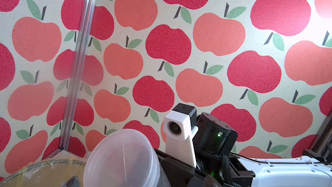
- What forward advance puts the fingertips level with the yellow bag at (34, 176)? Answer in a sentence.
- In the gripper's forward direction, the gap from the tips to the yellow bag at (34, 176) measures 16.2 centimeters.
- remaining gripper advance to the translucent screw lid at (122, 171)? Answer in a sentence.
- Looking down the gripper's axis, the fingertips are behind the translucent screw lid at (122, 171) by 2.6 centimeters.
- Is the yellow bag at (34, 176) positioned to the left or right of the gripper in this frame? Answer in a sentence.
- Measured against the claw, the yellow bag at (34, 176) lies left.
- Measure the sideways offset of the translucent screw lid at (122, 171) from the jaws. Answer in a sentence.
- Centering the tool tip on the translucent screw lid at (122, 171) calls for a sideways translation of 1.6 centimeters to the left.
